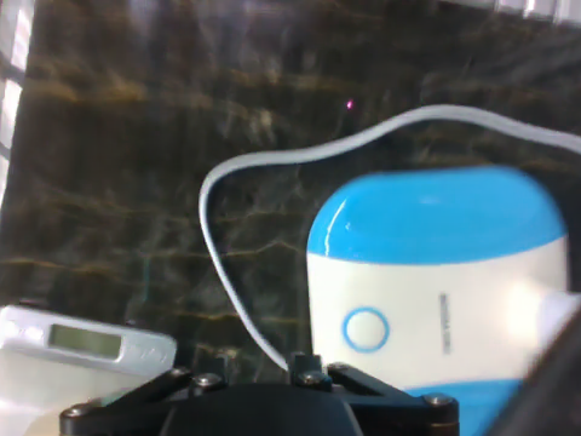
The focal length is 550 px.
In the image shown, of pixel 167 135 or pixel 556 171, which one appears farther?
pixel 556 171

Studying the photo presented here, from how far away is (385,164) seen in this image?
1.114 feet

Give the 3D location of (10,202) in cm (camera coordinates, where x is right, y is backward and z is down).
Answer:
(-16.3, -31.4, -0.9)

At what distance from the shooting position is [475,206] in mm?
320

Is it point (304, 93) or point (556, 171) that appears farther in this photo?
point (556, 171)

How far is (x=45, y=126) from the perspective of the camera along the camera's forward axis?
0.313 meters

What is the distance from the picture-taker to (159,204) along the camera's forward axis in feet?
1.066

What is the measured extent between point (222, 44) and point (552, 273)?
23.4 centimetres

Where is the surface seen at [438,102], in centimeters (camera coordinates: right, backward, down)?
(9.1, -34.1, -7.1)

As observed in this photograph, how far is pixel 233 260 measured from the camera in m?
0.332

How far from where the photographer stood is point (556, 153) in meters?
0.353

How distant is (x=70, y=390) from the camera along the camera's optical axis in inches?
12.45

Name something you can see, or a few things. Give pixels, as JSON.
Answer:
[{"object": "tiny ring-marked button", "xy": [366, 327]}]

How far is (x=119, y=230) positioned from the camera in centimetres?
32.3

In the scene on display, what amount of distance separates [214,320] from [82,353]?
3.09 inches

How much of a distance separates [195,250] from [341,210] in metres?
0.091

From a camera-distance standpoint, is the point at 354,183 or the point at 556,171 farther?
the point at 556,171

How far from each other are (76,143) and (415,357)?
0.763ft
